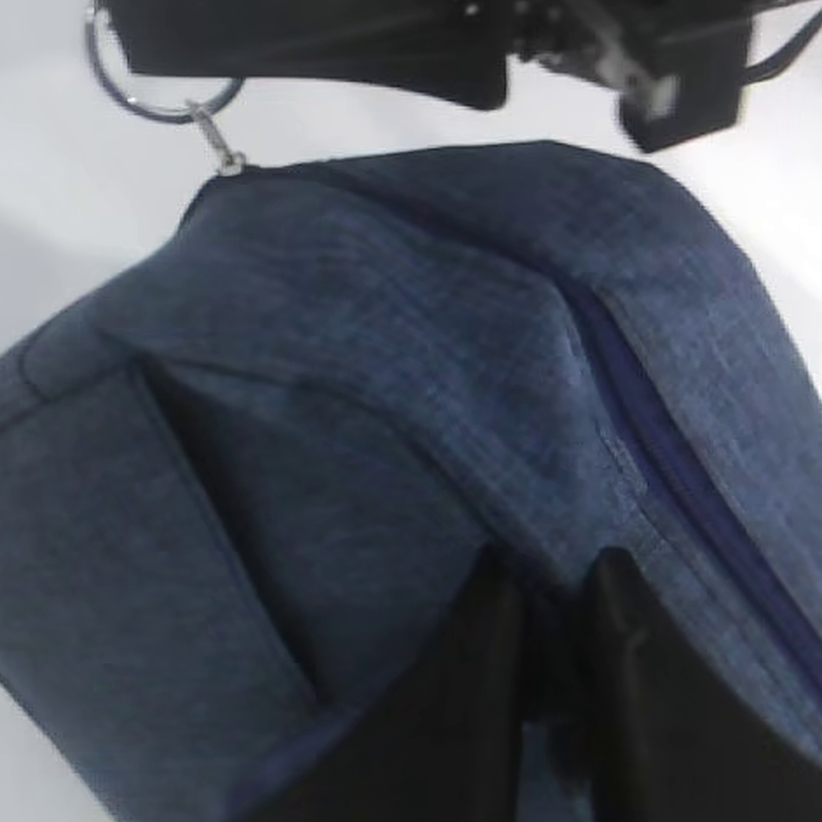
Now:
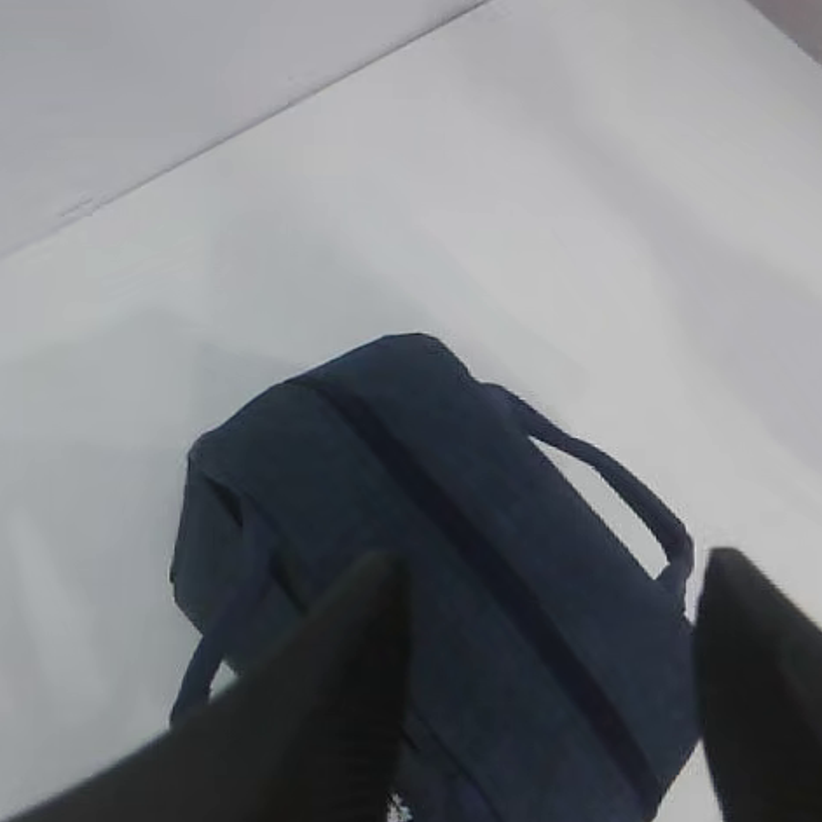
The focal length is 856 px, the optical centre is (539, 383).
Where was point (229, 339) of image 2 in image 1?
out of view
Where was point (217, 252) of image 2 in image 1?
out of view
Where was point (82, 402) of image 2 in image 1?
out of view
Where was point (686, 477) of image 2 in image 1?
hidden
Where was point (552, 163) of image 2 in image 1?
out of view
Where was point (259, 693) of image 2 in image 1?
on the gripper
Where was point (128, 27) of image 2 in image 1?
out of view
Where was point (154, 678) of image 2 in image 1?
out of view
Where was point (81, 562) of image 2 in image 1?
out of view
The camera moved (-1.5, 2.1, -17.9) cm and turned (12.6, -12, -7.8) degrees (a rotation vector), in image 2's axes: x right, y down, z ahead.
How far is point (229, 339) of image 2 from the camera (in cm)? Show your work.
Same point in image 1: out of view, so can't triangulate
Estimated depth ≈ 50.7 cm
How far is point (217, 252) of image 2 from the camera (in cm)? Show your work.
Same point in image 1: out of view, so can't triangulate
Estimated depth ≈ 53.0 cm
